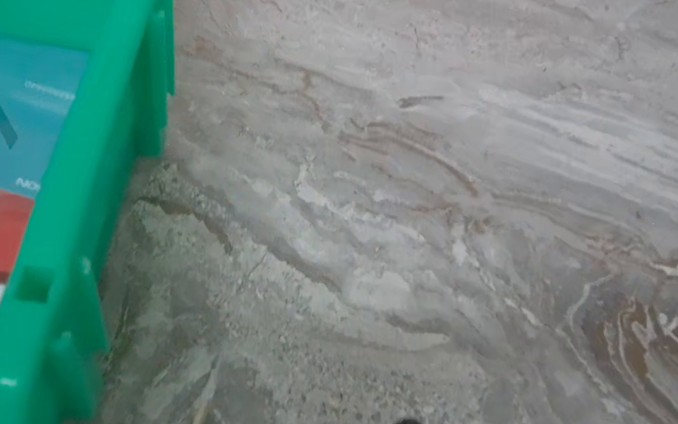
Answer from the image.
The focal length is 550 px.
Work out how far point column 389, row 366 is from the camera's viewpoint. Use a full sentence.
The distance between the camera and point column 389, row 366 comes out to 0.194 meters.

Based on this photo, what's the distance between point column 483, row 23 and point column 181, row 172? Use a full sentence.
The distance from point column 483, row 23 to point column 181, row 172 is 0.184 meters.

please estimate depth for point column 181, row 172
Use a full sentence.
Measured from the camera, point column 181, row 172 is 0.211 meters away.

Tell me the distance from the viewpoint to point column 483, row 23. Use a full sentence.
Point column 483, row 23 is at a depth of 0.300 meters.

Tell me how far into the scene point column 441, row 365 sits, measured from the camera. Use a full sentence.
The camera is separated from point column 441, row 365 by 0.198 meters.

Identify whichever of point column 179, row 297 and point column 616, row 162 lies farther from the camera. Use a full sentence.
When point column 179, row 297 and point column 616, row 162 are compared by camera distance, the farther is point column 616, row 162.

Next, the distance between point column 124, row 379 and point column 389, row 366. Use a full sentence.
The distance separating point column 124, row 379 and point column 389, row 366 is roughly 0.085 meters.

